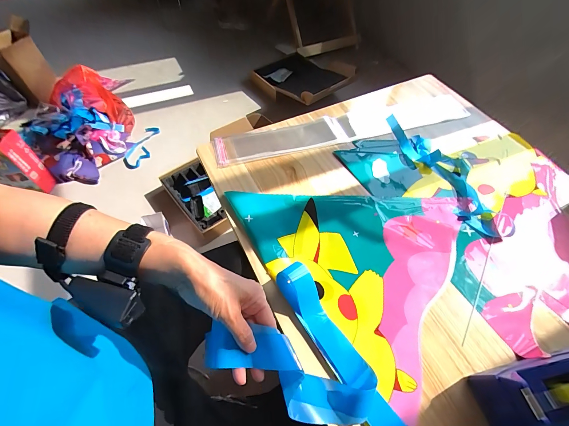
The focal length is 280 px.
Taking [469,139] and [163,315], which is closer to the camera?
[163,315]

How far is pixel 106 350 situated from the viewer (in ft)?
1.132

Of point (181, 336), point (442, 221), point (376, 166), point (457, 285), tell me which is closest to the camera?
point (181, 336)

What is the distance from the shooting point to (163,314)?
0.466 meters

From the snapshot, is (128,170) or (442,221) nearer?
(442,221)

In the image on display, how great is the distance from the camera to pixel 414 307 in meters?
0.491

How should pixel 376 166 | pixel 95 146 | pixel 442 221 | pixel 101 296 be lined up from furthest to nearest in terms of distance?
pixel 95 146, pixel 376 166, pixel 442 221, pixel 101 296

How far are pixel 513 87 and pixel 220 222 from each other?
5.127 ft

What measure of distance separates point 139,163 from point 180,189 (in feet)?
1.078

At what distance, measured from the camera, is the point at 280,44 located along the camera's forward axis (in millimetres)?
2005

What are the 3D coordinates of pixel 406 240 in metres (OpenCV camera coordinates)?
(0.244, 0.056, 0.561)

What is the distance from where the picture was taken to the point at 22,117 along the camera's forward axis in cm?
147.5

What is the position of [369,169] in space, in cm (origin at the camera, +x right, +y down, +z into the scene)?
(20.0, -10.3, 66.1)

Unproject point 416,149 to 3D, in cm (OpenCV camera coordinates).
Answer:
(32.9, -15.8, 70.1)

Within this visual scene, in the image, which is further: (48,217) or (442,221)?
(442,221)

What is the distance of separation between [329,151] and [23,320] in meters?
0.620

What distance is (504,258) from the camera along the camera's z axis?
0.543m

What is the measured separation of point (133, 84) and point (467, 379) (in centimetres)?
205.3

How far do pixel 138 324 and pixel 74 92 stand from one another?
1.493 metres

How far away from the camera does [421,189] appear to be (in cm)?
63.5

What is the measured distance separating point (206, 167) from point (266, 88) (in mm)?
1057

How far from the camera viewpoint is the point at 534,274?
20.80 inches

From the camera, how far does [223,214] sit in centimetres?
112.7
